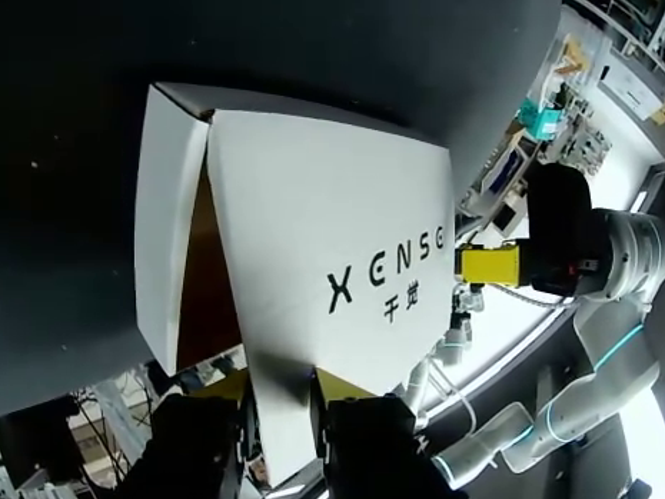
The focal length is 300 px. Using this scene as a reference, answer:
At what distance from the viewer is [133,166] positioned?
0.09 m

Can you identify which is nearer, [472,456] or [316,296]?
[316,296]

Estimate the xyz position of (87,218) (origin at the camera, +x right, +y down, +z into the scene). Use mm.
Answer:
(-95, -14, 90)

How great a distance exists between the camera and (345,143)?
0.11 metres

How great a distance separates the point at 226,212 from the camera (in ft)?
0.25

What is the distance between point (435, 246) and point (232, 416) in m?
0.18

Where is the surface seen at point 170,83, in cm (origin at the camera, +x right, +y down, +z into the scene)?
(-5.3, -5.8, 8.1)

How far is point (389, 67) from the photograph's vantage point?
0.16m

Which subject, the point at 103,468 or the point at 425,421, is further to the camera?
the point at 103,468

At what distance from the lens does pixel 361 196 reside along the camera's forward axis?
0.12 m

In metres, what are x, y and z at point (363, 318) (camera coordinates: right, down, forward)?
(0.016, 0.033, 0.144)

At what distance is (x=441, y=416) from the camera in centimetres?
470.1

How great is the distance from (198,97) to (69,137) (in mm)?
48

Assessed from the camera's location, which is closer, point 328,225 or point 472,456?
point 328,225

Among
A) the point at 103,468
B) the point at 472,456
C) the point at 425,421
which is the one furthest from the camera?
the point at 103,468

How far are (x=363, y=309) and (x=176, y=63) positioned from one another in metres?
0.13

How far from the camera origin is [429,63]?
187mm

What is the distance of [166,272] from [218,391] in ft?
0.14

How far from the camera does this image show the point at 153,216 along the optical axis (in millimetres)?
91

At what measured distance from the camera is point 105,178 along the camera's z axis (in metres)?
0.09

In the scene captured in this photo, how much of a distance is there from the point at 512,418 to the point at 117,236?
0.80 m

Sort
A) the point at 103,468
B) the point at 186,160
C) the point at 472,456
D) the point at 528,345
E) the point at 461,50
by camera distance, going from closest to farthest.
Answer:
the point at 186,160 → the point at 461,50 → the point at 472,456 → the point at 103,468 → the point at 528,345

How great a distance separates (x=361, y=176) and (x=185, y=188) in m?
0.07
